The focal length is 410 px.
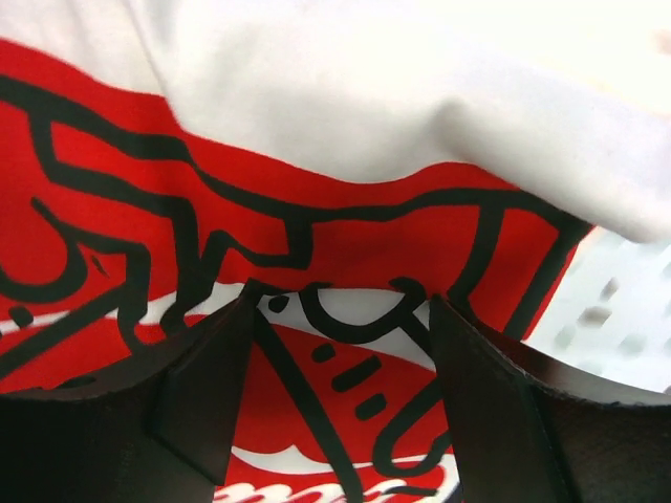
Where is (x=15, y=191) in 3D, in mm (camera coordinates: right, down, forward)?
(-99, -20, 123)

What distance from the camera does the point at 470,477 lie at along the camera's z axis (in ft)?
0.339

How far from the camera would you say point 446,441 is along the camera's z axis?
177 millimetres

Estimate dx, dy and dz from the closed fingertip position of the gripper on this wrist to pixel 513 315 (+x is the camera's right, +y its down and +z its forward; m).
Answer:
(0.063, 0.003, 0.001)

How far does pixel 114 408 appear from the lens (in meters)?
0.060

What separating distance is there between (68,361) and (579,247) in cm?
18.7

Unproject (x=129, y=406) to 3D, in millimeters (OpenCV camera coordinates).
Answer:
(-34, 23, 64)

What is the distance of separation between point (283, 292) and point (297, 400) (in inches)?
1.92

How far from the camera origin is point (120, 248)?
13.3cm

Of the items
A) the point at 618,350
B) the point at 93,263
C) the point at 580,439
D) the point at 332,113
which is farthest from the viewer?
the point at 618,350

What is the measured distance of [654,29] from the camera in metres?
0.114

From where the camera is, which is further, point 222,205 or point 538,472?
point 222,205

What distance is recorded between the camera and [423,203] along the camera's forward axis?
0.432 feet

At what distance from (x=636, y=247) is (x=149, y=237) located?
0.546 ft

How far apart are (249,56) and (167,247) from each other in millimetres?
66

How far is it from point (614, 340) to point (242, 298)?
14.5cm

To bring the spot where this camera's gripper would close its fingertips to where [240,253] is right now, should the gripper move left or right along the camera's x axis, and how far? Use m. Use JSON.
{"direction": "left", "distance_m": 0.032}

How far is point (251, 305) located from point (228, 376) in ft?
0.105

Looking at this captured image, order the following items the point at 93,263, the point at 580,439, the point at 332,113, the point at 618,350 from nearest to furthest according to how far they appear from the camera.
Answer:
1. the point at 580,439
2. the point at 332,113
3. the point at 93,263
4. the point at 618,350

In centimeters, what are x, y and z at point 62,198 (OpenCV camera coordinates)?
(-8.6, -1.8, 12.5)

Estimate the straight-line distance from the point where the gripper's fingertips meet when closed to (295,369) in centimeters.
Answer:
3.0

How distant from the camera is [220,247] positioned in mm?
135

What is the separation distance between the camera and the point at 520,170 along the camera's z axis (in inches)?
4.72

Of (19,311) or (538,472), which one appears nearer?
(538,472)

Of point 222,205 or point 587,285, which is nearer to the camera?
point 222,205

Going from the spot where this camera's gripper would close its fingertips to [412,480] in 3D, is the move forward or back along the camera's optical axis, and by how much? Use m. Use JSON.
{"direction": "forward", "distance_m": 0.035}

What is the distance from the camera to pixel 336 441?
17.3 centimetres
